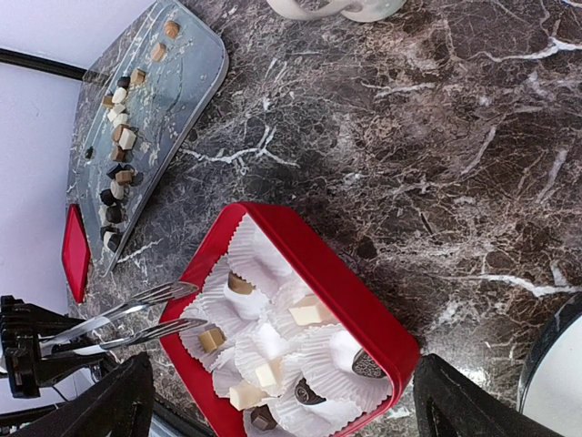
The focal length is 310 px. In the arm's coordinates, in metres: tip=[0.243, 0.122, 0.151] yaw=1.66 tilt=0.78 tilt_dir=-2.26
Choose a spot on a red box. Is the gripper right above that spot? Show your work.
Red box: pixel (385, 339)
Where the gripper would land: (399, 301)
Offset right in the picture ≈ 0.003 m
Offset up in the picture ≈ -0.016 m
Picture right, in the arm's axes = (cos(yaw), sin(yaw)) = (cos(1.66), sin(1.66)) = (-0.089, 0.996)
Picture up, in the arm's axes = (-sin(yaw), cos(yaw)) = (-0.996, -0.089)
Move = offset right × picture right + offset up × picture up = 0.003 × (-0.089, 0.996) + (-0.016) × (-0.996, -0.089) = (0.016, 0.004) m
Goal = tip + move = (0.243, 0.122) + (0.016, 0.004) = (0.259, 0.126) m
Distance to move = √(0.016² + 0.004²) = 0.016 m
Lined up (within 0.02 m)? 0.016 < 0.02, so yes
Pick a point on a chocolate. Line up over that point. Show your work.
Chocolate: pixel (306, 395)
Where the gripper would land: (399, 301)
Offset right in the picture ≈ -0.069 m
Offset up in the picture ≈ -0.085 m
Picture right, in the arm's axes = (cos(yaw), sin(yaw)) = (cos(1.66), sin(1.66)) = (-0.089, 0.996)
Picture up, in the arm's axes = (-sin(yaw), cos(yaw)) = (-0.996, -0.089)
Move = offset right × picture right + offset up × picture up = -0.069 × (-0.089, 0.996) + (-0.085) × (-0.996, -0.089) = (0.091, -0.061) m
Goal = tip + move = (0.243, 0.122) + (0.091, -0.061) = (0.334, 0.061) m
Distance to move = √(0.091² + (-0.061)²) = 0.110 m
Lined up to begin with (within 0.02 m)? 0.110 ≥ 0.02, so no
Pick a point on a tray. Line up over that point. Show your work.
Tray: pixel (165, 105)
Where the gripper would land: (399, 301)
Offset right in the picture ≈ -0.297 m
Offset up in the picture ≈ 0.232 m
Picture right, in the arm's axes = (cos(yaw), sin(yaw)) = (cos(1.66), sin(1.66)) = (-0.089, 0.996)
Picture up, in the arm's axes = (-sin(yaw), cos(yaw)) = (-0.996, -0.089)
Move = offset right × picture right + offset up × picture up = -0.297 × (-0.089, 0.996) + 0.232 × (-0.996, -0.089) = (-0.205, -0.316) m
Goal = tip + move = (0.243, 0.122) + (-0.205, -0.316) = (0.038, -0.194) m
Distance to move = √((-0.205)² + (-0.316)²) = 0.377 m
Lined up to begin with (within 0.02 m)? 0.377 ≥ 0.02, so no
